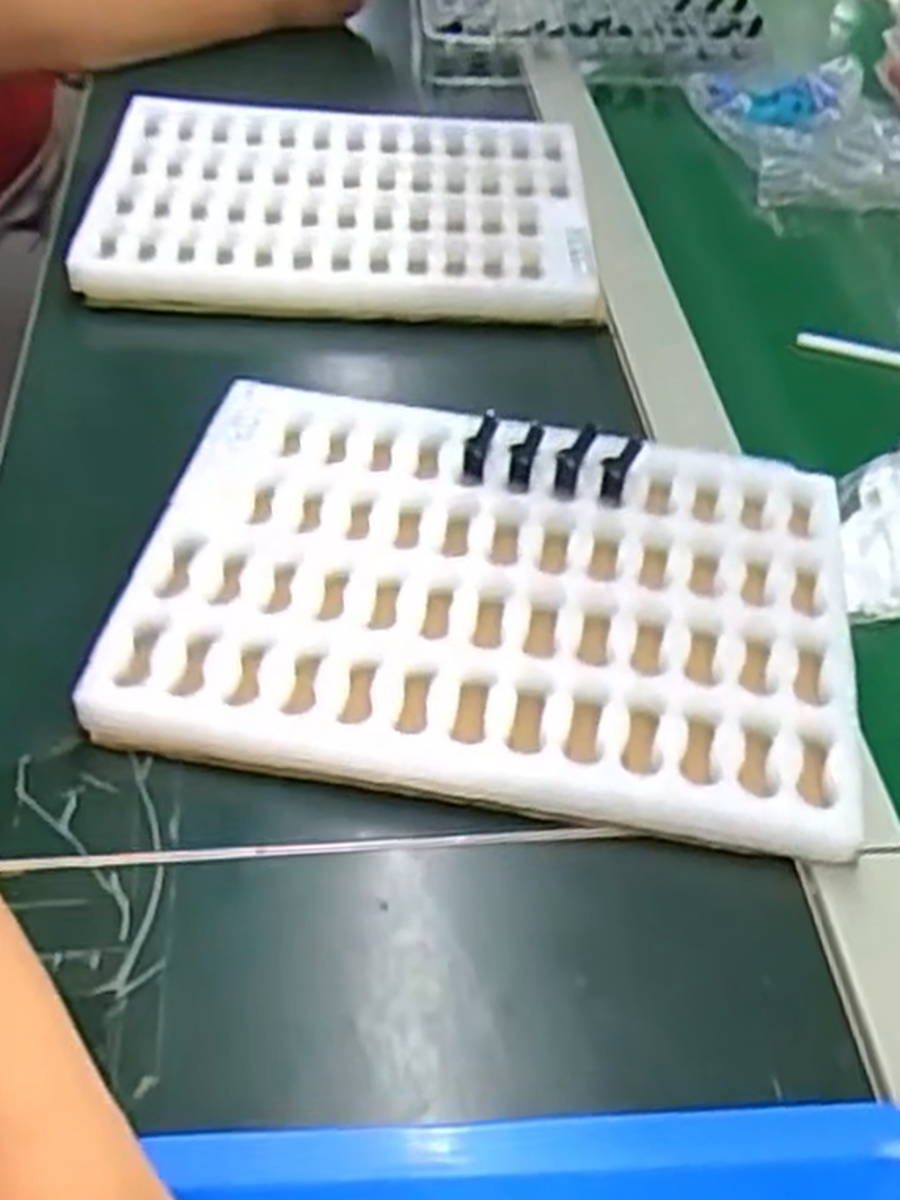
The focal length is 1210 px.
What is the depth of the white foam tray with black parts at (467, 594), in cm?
48.2
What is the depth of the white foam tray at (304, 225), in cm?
68.3
